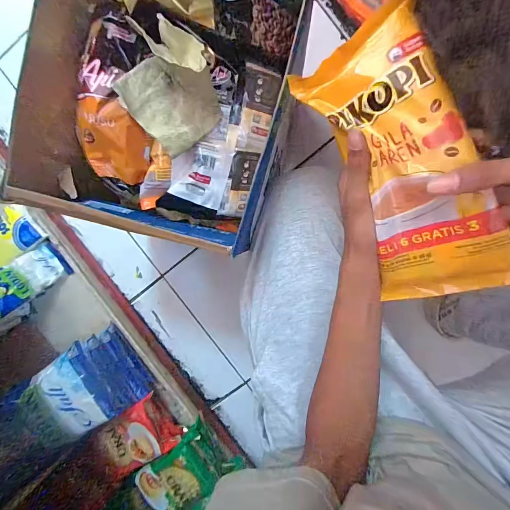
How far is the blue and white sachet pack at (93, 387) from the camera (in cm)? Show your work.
Edge pixels: (22, 408), (126, 339)
Physical span ≈ 22.6 cm
Span in pixels = √((126 - 22)² + (408 - 339)²) = 125 px
Focal length ≈ 310 px
Depth = focal length × physical span / span in pixels = 310 × 22.6 / 125 = 56.0 cm
